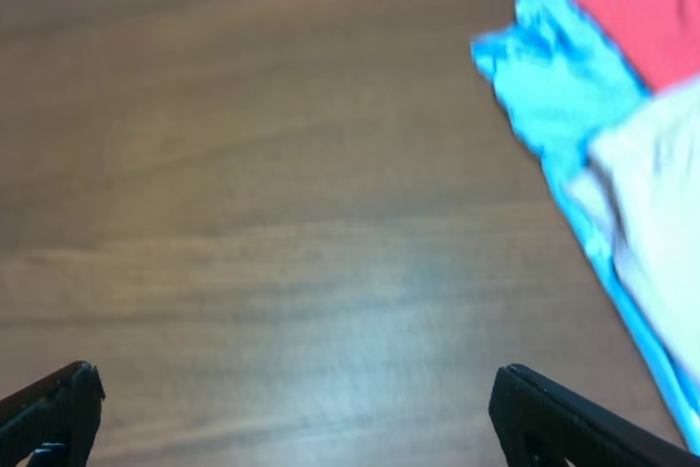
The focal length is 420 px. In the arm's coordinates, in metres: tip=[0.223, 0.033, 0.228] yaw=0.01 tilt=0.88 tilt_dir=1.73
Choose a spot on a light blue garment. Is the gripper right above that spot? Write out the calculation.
Light blue garment: pixel (568, 86)
Going straight down, the gripper lands at: (354, 417)
Error right in the image ≈ 0.214 m
Error up in the image ≈ 0.281 m
Image right, in the arm's axes = (cos(yaw), sin(yaw)) = (cos(0.01), sin(0.01)) = (1.000, 0.010)
Image up, in the arm's axes = (-sin(yaw), cos(yaw)) = (-0.010, 1.000)
Move = error right × image right + error up × image up = 0.214 × (1.000, 0.010) + 0.281 × (-0.010, 1.000) = (0.211, 0.283) m
Target = tip + move = (0.223, 0.033) + (0.211, 0.283) = (0.434, 0.316) m
Length of the move = √(0.211² + 0.283²) = 0.353 m
Lined up (within 0.02 m)? 0.353 ≥ 0.02, so no
